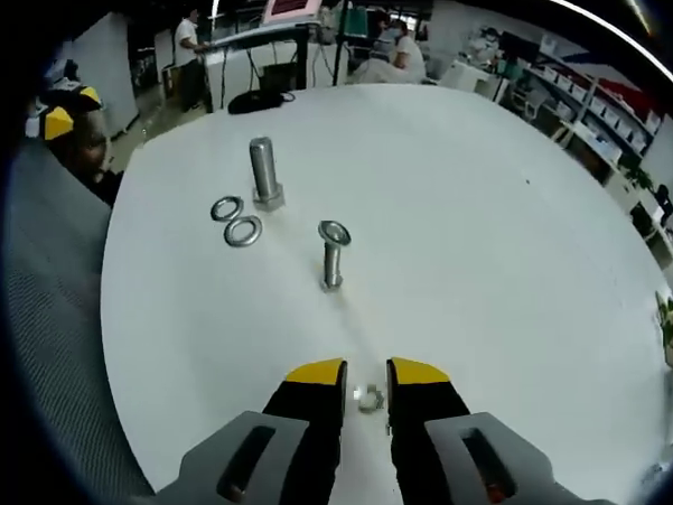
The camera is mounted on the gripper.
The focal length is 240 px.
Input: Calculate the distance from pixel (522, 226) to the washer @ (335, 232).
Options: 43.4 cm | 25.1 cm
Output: 25.1 cm
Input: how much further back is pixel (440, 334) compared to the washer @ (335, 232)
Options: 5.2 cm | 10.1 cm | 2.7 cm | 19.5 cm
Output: 2.7 cm
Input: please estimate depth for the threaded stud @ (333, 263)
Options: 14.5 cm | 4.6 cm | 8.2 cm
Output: 14.5 cm
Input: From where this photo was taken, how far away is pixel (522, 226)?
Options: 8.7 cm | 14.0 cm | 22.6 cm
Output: 22.6 cm
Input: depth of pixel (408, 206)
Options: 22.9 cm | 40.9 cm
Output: 22.9 cm
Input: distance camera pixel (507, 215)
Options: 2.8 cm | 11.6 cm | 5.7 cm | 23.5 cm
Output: 23.5 cm
